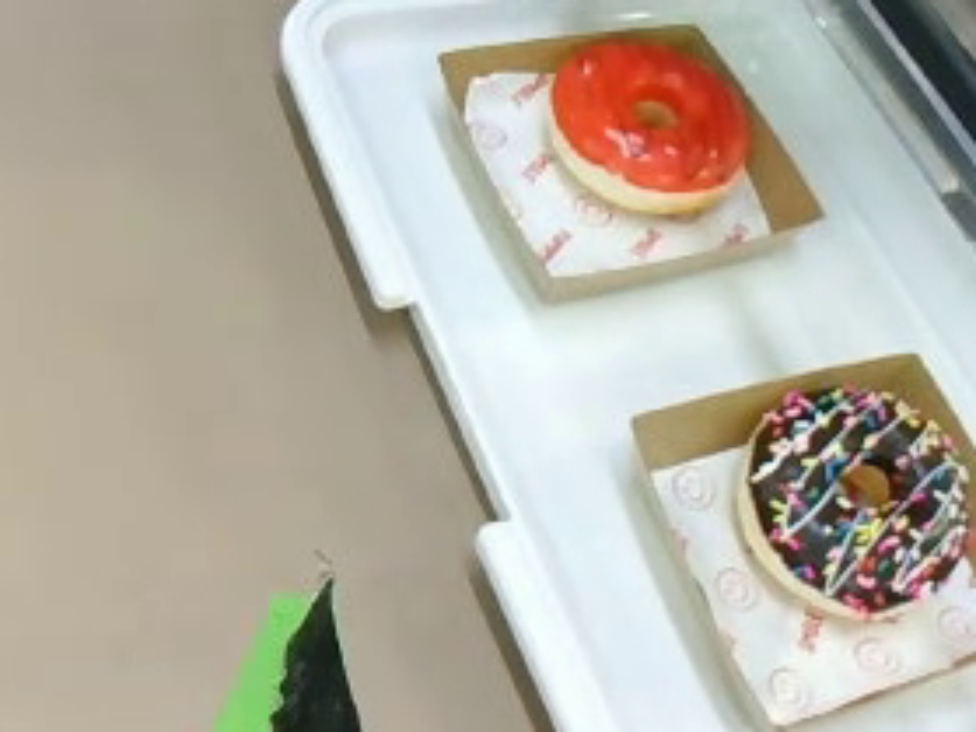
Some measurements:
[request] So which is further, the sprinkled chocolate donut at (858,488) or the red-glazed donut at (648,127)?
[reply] The red-glazed donut is more distant.
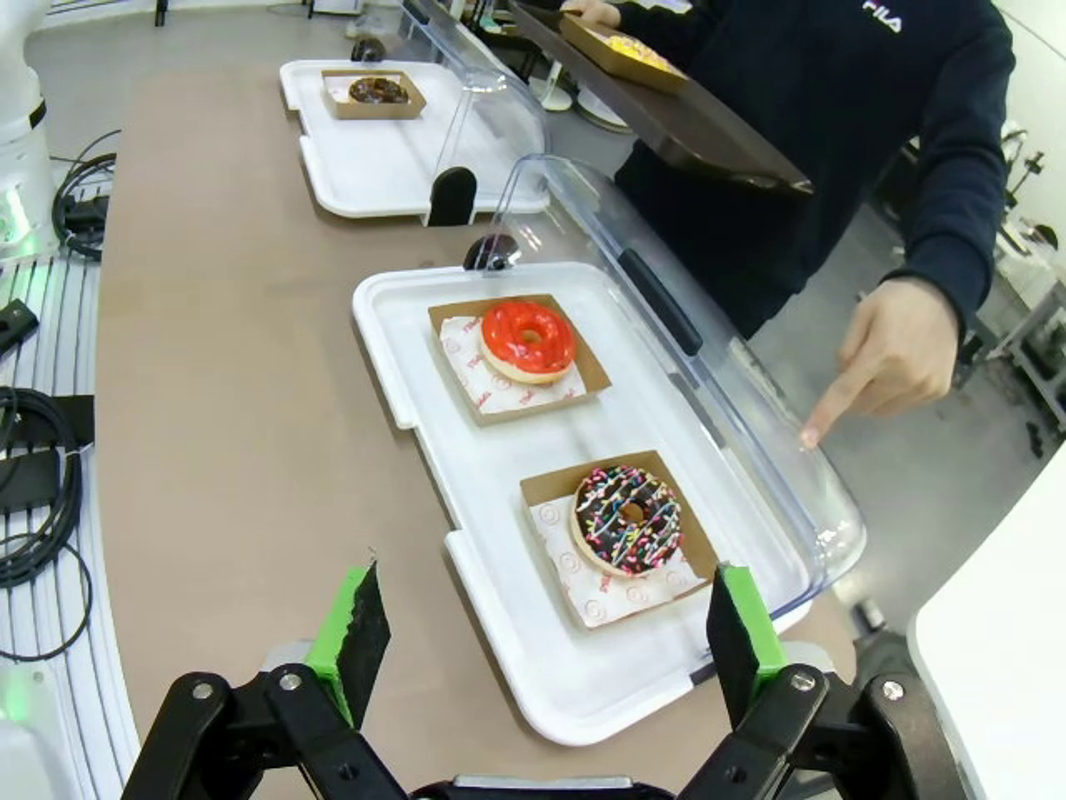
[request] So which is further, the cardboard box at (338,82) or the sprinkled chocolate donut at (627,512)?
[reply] The cardboard box is more distant.
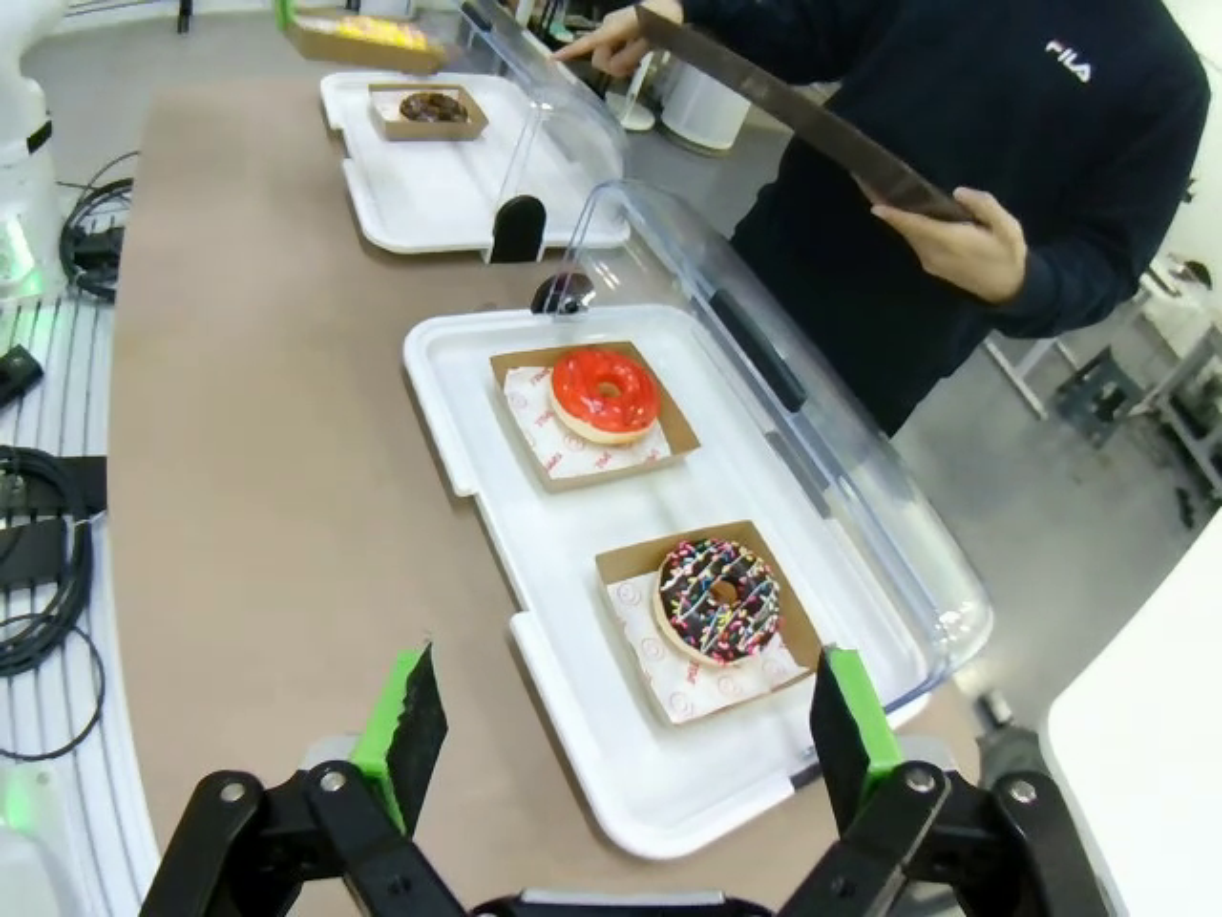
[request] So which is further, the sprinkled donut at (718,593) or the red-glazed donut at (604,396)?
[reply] The red-glazed donut is more distant.
